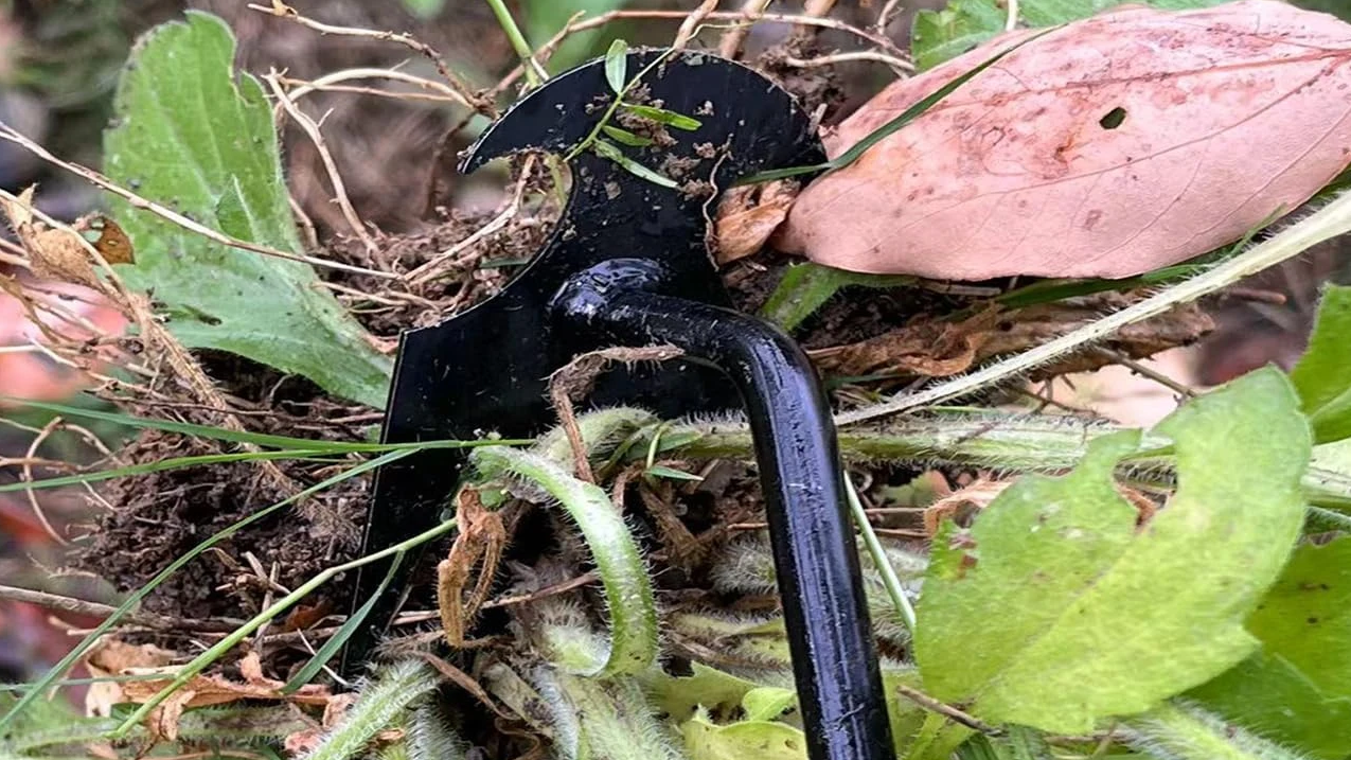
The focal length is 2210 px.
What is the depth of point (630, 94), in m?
0.33
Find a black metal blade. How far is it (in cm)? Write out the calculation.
Pixel: (591, 228)
Edge pixels: (339, 663), (734, 66)
Span in pixels = √((734 - 339)² + (663 - 66)²) = 716 px
Physical span ≈ 10.9 cm
Distance = focal length · physical span / span in pixels = 2210 · 10.9 / 716 = 33.6 cm
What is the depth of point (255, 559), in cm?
35.6
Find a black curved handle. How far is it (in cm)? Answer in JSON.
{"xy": [819, 672], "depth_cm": 29.2}
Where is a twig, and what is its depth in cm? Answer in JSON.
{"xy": [89, 176], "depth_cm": 35.1}
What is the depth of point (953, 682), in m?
0.29
